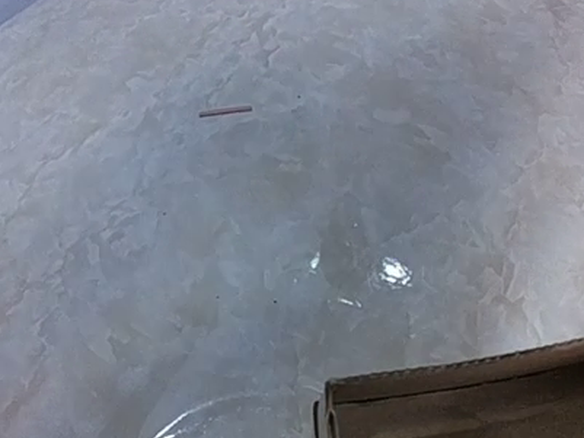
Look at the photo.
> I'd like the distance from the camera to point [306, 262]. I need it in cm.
27.6 cm
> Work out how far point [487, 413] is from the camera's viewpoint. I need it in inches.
5.0 in
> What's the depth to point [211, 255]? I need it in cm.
27.9 cm
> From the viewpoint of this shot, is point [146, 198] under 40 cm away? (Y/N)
Y
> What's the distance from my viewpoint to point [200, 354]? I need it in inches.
9.8 in
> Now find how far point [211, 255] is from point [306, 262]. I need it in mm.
52 mm
